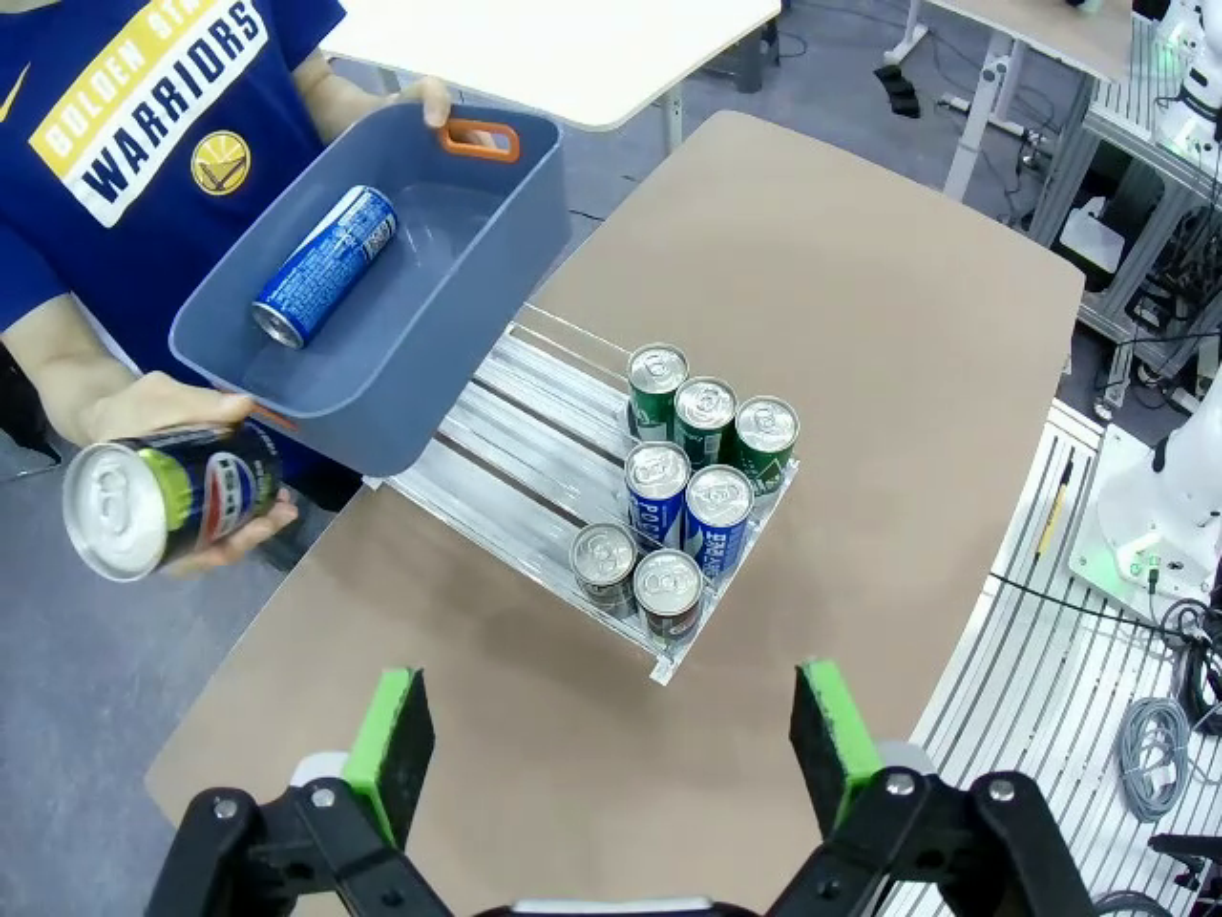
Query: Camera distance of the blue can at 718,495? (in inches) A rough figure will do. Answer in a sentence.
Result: The distance from the camera to the blue can at 718,495 is 20in.
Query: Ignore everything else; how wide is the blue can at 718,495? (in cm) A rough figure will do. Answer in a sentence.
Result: The true width of the blue can at 718,495 is 4cm.
